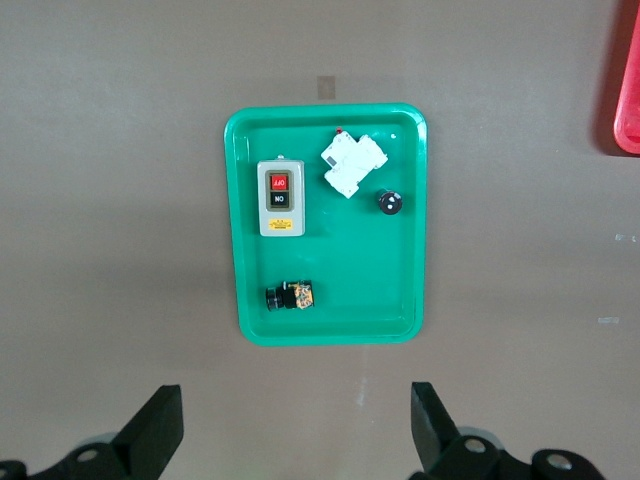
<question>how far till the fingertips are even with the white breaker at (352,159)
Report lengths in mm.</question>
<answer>~351mm.</answer>
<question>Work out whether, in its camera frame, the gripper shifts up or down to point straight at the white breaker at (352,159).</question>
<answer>Up.</answer>
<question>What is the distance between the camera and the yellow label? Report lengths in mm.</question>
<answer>~504mm.</answer>
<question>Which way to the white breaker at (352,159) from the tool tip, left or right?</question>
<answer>Right.</answer>
